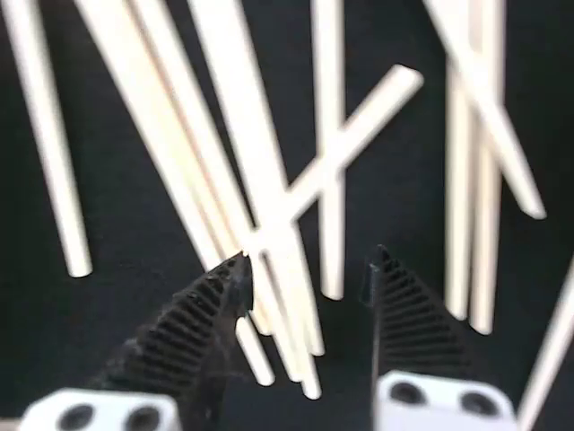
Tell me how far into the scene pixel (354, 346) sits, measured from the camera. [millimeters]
The camera is 161 mm from pixel (354, 346).
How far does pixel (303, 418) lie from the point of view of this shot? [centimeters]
16.9 cm from the camera.
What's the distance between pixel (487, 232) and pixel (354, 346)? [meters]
It comes to 0.067 m.
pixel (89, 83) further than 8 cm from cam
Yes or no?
Yes.
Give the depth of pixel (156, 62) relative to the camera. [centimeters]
Roughly 12.7 cm.
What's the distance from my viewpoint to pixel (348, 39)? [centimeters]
12.9 cm or so.
